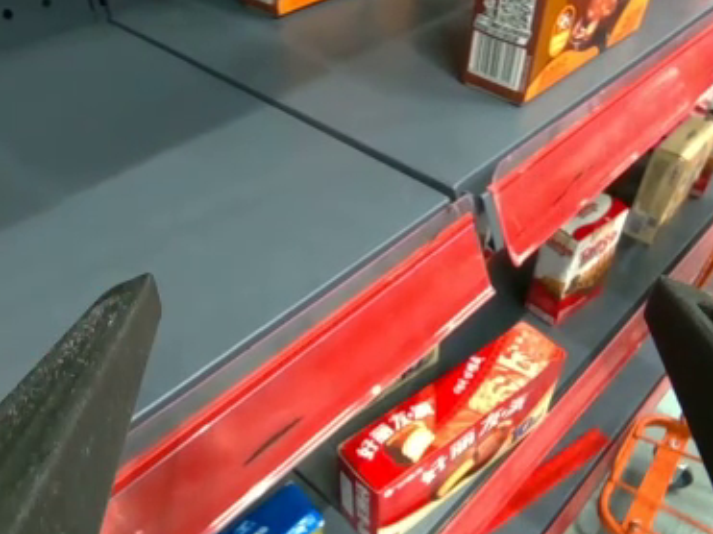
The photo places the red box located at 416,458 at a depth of 54.7 cm.
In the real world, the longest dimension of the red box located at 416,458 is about 25.6 cm.
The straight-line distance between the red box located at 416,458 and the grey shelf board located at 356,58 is 32.9 cm.
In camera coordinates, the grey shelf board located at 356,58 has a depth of 34.8 cm.
